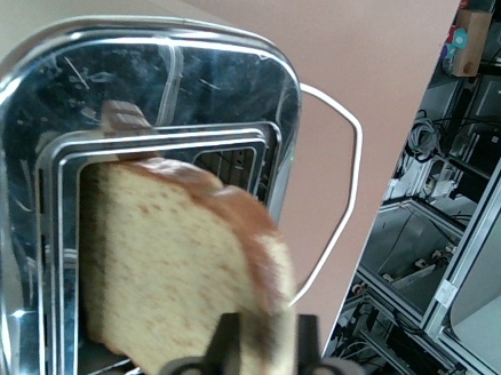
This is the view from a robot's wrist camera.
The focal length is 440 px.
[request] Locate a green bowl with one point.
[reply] I don't see a green bowl.
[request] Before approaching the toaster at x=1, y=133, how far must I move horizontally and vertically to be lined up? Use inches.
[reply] You'd go 3.8 inches to the left and 3.0 inches up.
